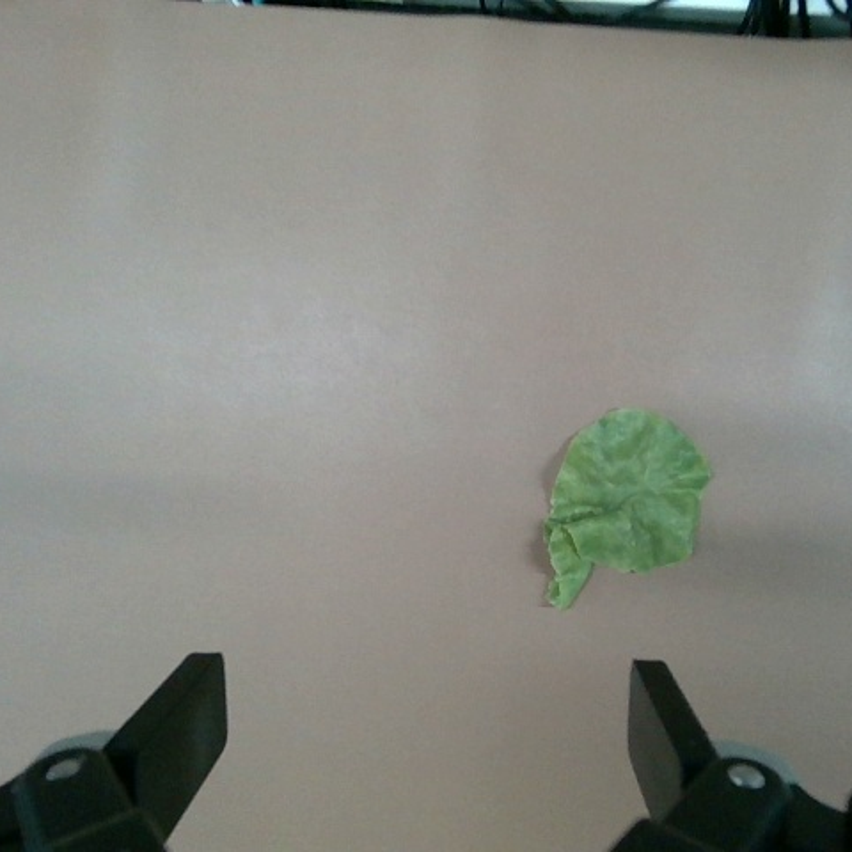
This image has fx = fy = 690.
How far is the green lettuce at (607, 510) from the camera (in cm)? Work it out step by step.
Actual size ~ 10.4 cm
Endpoints: (551, 497), (694, 531)
Size in the image = sqrt((694 - 551)**2 + (531 - 497)**2) = 147 px
Distance = focal length * actual size / size in the image = 690 * 10.4 / 147 = 48.8 cm
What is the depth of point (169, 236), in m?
0.495
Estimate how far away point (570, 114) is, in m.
0.475
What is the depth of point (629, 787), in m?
0.500
